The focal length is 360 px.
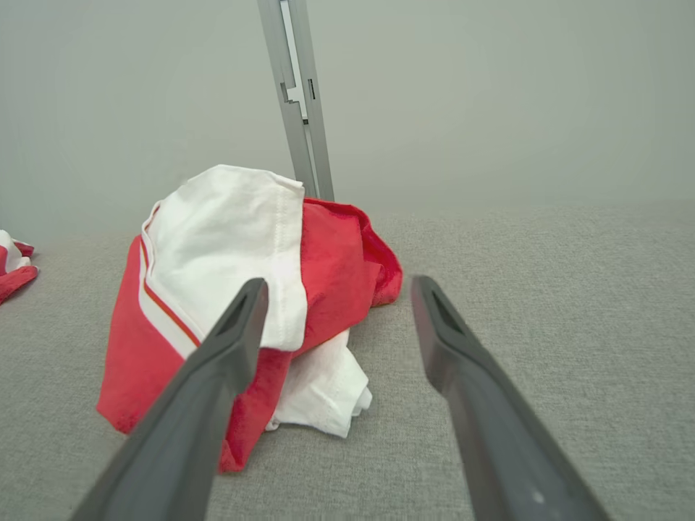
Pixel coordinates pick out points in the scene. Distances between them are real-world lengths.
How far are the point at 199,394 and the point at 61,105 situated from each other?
0.941m

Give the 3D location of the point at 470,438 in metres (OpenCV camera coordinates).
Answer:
(0.023, 0.034, 0.069)

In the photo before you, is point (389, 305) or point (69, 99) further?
point (69, 99)

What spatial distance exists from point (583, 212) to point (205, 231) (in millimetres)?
389

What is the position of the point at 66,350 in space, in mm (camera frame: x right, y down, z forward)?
(-233, 75, 280)

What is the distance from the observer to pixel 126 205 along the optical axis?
82.9 cm

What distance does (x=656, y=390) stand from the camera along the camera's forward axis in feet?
0.662

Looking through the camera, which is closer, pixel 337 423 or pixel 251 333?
pixel 251 333

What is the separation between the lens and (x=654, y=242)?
1.061ft

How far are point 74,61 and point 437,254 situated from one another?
2.654ft

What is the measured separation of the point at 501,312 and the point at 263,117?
0.600 meters

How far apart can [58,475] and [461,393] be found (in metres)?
0.250

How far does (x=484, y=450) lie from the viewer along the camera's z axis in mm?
64

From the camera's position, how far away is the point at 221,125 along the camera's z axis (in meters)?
0.706

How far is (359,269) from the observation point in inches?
9.88

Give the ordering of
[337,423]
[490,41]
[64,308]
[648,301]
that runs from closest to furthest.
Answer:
[337,423], [648,301], [64,308], [490,41]

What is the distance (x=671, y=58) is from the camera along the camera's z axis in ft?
1.855

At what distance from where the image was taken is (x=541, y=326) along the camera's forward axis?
0.817 ft

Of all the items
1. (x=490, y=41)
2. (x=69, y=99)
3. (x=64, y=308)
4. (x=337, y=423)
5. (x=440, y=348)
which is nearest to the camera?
(x=440, y=348)

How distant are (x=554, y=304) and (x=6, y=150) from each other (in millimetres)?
1132

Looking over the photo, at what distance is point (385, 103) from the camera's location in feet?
2.148

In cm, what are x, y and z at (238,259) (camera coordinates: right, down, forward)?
(-6.5, -0.1, 21.2)

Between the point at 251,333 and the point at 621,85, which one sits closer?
the point at 251,333
